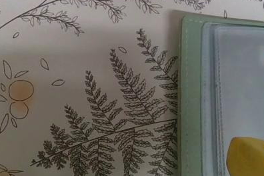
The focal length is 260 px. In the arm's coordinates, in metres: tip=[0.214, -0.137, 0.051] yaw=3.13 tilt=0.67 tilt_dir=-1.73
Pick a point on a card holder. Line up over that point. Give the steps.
Card holder: pixel (192, 116)
Going straight down, the gripper lands at: (89, 138)
Gap right in the image ≈ 0.051 m
Gap up in the image ≈ 0.011 m
Image right, in the arm's axes = (cos(yaw), sin(yaw)) = (cos(3.13), sin(3.13)) = (-1.000, 0.012)
Image up, in the arm's axes = (-sin(yaw), cos(yaw)) = (-0.012, -1.000)
Move = gap right × image right + gap up × image up = 0.051 × (-1.000, 0.012) + 0.011 × (-0.012, -1.000) = (-0.051, -0.010) m
Goal = tip + move = (0.214, -0.137) + (-0.051, -0.010) = (0.163, -0.147) m
Length of the move = √((-0.051)² + (-0.010)²) = 0.052 m
Lined up before the move (within 0.02 m)? 0.052 ≥ 0.02, so no
